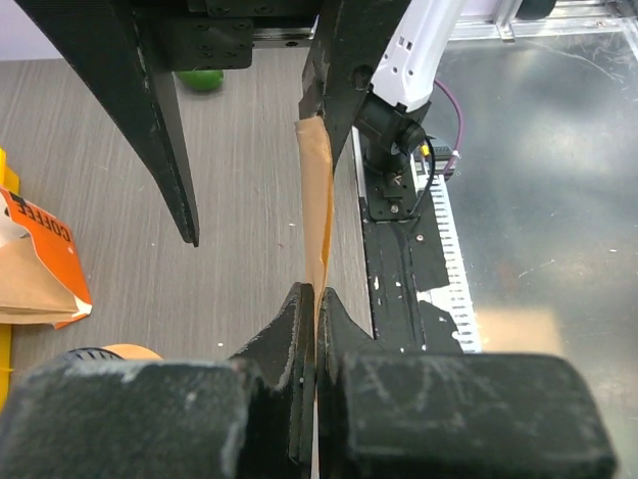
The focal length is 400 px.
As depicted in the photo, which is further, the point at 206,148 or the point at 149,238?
the point at 206,148

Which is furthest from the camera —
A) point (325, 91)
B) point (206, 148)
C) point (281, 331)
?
point (206, 148)

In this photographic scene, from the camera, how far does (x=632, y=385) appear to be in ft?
1.536

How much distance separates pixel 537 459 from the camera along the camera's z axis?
2.9 centimetres

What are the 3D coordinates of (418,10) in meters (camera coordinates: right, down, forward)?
(0.096, -0.222, 0.387)

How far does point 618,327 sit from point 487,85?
1.372ft

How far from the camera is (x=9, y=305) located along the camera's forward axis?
443 mm

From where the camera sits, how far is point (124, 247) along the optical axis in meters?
0.555

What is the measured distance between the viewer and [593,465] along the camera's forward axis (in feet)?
0.095

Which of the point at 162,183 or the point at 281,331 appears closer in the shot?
the point at 281,331

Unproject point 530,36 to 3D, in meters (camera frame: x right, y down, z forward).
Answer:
(0.380, -0.366, 0.714)

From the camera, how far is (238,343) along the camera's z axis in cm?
49.8

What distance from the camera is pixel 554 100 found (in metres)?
0.651

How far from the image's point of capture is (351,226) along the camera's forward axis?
56.4 cm

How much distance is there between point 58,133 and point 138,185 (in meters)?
0.178

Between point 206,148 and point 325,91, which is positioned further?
point 206,148

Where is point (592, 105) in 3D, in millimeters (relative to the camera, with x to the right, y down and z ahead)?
(447, -219, 646)

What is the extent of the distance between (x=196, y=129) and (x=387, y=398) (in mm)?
666

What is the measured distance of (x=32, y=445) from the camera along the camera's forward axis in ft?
0.098

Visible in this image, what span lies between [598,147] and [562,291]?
0.843 ft

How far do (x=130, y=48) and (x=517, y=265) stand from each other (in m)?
0.536

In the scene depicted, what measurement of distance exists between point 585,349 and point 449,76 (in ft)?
1.537

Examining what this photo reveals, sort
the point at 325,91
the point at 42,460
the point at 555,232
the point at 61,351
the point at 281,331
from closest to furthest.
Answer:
the point at 42,460 → the point at 281,331 → the point at 325,91 → the point at 61,351 → the point at 555,232
